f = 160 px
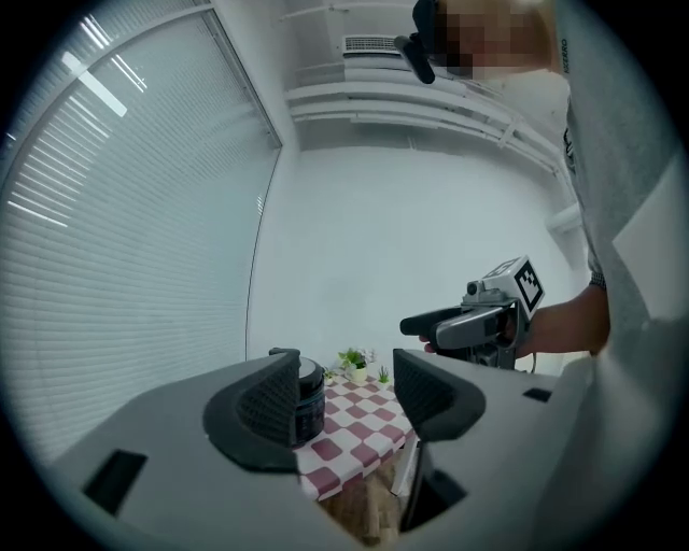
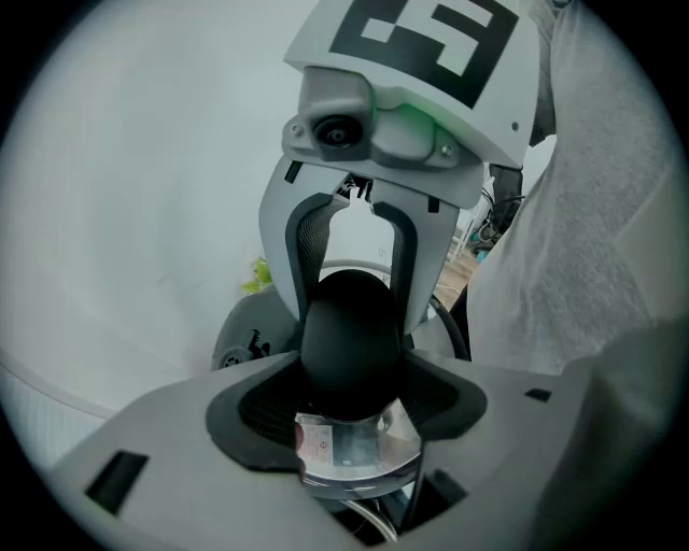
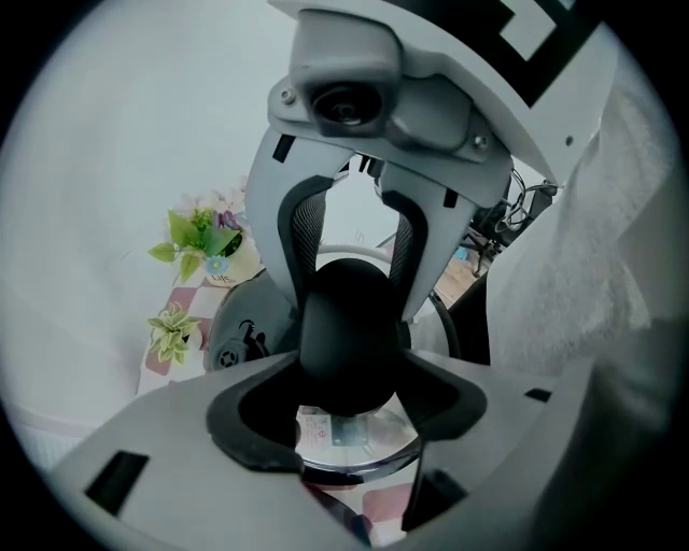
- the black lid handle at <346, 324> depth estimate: 9 centimeters
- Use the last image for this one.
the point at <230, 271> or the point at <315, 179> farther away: The point at <230, 271>
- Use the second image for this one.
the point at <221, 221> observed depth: 38 centimeters
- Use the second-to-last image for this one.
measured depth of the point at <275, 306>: 14 centimeters
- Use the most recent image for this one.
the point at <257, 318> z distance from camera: 11 centimeters
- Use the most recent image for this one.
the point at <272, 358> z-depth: 7 centimeters
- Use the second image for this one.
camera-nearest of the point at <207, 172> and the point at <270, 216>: The point at <270, 216>
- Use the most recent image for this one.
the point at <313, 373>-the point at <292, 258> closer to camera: The point at <313, 373>
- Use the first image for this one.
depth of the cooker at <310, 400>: 36 centimeters
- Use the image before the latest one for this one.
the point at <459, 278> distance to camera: 135 centimeters
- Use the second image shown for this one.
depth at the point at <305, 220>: 11 centimeters
